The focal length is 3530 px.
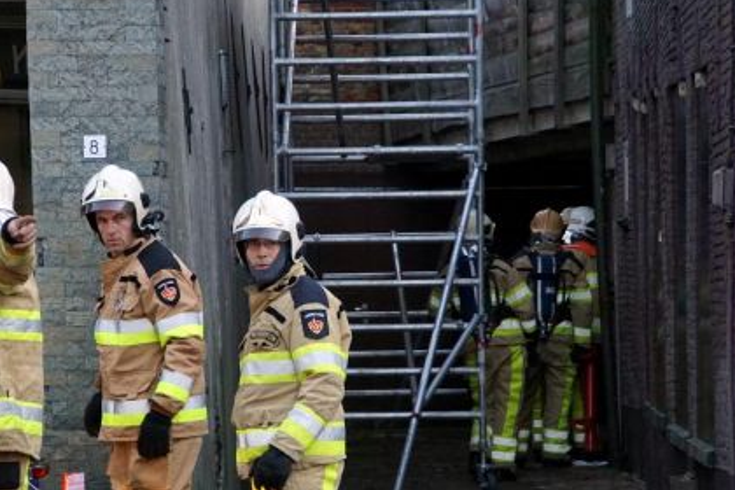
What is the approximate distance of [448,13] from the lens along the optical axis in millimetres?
23274

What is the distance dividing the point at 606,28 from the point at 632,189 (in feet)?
7.59

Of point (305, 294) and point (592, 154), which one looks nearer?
point (305, 294)

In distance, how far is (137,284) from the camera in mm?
13909

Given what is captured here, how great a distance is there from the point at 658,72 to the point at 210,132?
147 inches

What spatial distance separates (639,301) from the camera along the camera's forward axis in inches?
989

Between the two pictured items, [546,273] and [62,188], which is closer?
[62,188]

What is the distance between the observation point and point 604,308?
28.2 metres

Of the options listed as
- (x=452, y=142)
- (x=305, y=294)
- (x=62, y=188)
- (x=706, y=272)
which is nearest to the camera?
(x=305, y=294)

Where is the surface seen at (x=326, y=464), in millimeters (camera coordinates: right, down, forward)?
(-150, 803, 12882)

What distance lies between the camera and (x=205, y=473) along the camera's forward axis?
708 inches

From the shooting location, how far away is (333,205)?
32771 millimetres

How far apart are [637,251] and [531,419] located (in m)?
3.29

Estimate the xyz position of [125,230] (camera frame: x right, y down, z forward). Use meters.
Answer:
(-0.96, -0.06, 13.99)

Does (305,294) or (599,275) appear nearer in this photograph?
(305,294)

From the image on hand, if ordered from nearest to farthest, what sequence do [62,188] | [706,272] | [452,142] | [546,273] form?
[62,188] → [706,272] → [546,273] → [452,142]

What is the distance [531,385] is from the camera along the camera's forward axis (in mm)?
27578

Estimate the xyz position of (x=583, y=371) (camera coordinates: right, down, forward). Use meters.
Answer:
(1.72, 1.01, 28.09)

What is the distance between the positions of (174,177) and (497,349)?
9.77 metres

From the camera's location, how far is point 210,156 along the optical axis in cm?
1991

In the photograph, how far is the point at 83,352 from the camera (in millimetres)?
15565

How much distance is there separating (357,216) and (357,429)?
1996mm

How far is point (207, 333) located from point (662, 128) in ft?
16.5
